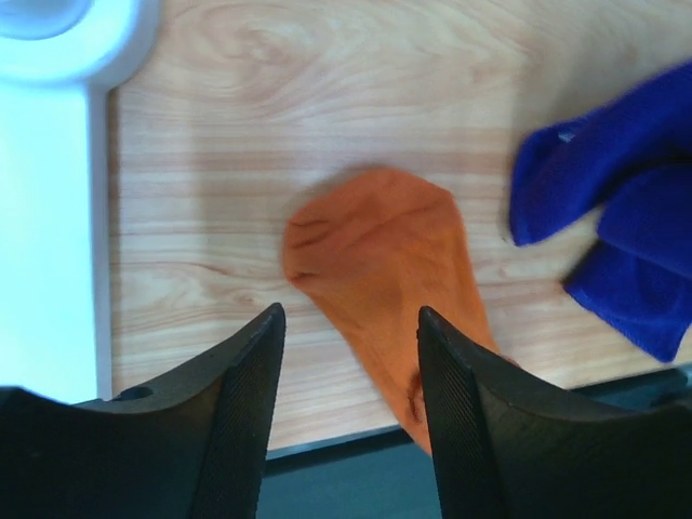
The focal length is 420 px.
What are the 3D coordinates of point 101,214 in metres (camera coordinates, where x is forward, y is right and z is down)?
(0.134, -0.081, -0.015)

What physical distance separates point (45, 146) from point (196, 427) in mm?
99

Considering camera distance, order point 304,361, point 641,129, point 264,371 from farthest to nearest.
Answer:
point 304,361
point 641,129
point 264,371

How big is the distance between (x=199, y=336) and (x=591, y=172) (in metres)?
0.161

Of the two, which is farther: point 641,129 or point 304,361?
point 304,361

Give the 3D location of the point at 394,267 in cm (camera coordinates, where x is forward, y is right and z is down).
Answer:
(16.4, 1.6, 0.2)

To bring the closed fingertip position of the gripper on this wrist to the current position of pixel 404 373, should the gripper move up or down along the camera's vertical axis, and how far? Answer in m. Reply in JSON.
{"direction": "down", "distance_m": 0.028}

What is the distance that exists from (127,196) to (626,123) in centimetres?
17.2

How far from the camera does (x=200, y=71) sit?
13.9 centimetres

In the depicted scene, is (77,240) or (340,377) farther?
(340,377)

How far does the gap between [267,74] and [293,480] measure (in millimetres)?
175

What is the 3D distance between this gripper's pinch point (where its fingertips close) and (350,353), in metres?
0.043

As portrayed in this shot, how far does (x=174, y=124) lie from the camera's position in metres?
0.141

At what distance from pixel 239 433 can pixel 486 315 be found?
142 millimetres

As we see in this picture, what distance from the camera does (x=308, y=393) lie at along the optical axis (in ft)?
0.612

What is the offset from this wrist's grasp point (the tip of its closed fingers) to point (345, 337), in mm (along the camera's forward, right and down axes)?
(30, -2, 11)

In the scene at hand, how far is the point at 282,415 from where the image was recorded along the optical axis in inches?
7.32

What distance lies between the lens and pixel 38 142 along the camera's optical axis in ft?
0.382

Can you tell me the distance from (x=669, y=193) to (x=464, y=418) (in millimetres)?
123

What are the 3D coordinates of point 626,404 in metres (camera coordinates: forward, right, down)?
(0.249, 0.163, 0.085)

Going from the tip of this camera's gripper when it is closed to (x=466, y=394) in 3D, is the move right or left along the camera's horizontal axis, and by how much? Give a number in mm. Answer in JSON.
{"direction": "right", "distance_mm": 25}

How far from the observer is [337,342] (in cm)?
18.3

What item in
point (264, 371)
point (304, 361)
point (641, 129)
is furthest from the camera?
point (304, 361)

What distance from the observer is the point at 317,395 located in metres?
0.188

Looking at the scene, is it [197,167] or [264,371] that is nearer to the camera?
[264,371]

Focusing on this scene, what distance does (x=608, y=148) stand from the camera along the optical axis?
0.485 feet

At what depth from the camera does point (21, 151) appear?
0.116 m
